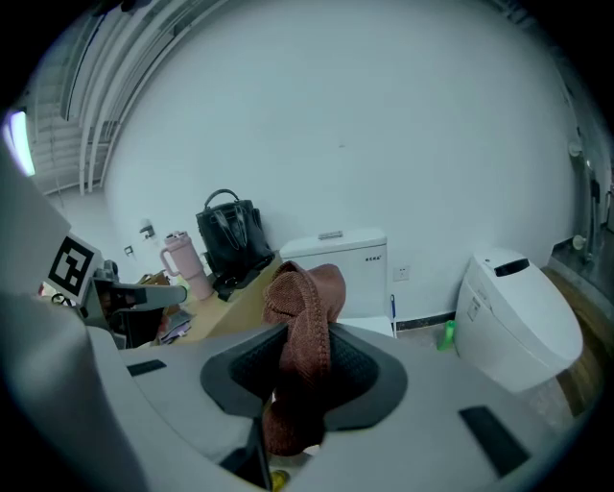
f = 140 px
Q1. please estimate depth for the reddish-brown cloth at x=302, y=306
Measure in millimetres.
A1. 100

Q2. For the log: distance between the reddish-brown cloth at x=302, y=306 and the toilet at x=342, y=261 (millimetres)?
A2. 370

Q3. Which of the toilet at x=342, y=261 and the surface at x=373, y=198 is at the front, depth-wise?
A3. toilet at x=342, y=261

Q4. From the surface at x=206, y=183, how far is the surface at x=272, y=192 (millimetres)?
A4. 417

